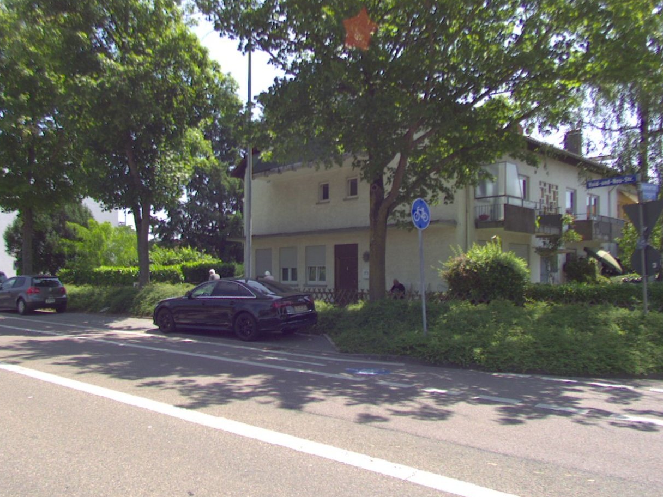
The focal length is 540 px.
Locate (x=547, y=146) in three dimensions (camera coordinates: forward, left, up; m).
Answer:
(17.24, -6.34, 2.94)

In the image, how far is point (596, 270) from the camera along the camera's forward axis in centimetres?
2523

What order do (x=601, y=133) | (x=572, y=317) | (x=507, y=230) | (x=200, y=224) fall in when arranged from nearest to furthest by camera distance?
1. (x=572, y=317)
2. (x=601, y=133)
3. (x=507, y=230)
4. (x=200, y=224)

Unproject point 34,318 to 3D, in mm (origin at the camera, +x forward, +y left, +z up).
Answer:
(18804, 10943, -2492)

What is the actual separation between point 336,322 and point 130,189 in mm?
9430

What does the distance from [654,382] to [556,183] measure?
720 inches

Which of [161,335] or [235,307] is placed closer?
[235,307]

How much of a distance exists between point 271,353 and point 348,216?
41.6ft

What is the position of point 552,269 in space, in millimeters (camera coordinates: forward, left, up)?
(23348, -8842, -856)

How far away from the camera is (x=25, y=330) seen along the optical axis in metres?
14.0

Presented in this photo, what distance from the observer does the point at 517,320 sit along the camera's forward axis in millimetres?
10548

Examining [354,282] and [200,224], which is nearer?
[354,282]

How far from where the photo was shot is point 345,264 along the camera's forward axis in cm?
2307

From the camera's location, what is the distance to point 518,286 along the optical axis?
1561 centimetres

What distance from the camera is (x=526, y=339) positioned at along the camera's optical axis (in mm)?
10089

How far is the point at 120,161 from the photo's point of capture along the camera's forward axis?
1909cm

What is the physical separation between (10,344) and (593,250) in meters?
24.2

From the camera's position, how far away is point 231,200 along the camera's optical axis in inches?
1625

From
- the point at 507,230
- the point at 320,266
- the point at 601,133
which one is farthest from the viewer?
the point at 320,266

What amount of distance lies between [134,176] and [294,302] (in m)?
9.86

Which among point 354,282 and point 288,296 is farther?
point 354,282

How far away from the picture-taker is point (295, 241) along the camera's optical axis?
25.2 metres

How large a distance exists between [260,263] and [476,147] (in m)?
15.4
